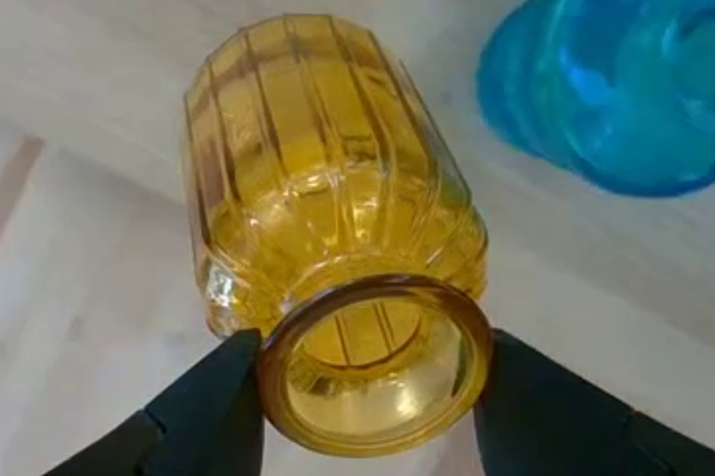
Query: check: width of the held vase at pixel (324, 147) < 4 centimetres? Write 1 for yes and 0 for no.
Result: 0
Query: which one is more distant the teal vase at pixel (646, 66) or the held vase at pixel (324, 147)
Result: the teal vase
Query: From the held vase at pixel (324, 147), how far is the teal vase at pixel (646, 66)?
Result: 8.9 centimetres
